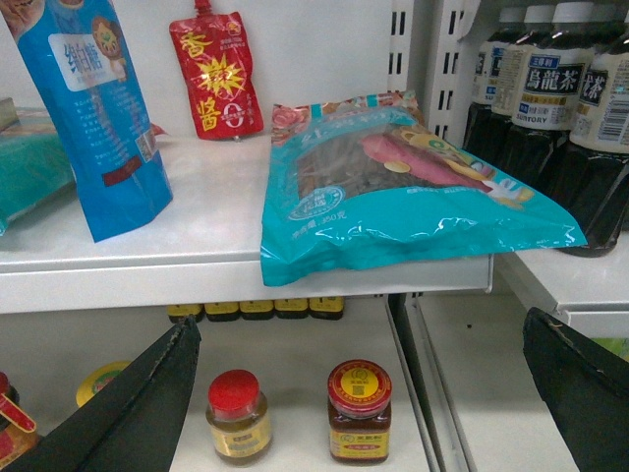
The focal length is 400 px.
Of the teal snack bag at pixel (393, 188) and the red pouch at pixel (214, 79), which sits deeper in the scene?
The red pouch.
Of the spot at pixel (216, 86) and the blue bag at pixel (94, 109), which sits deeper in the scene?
The spot at pixel (216, 86).
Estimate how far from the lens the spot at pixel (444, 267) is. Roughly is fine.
Maybe 27 centimeters.
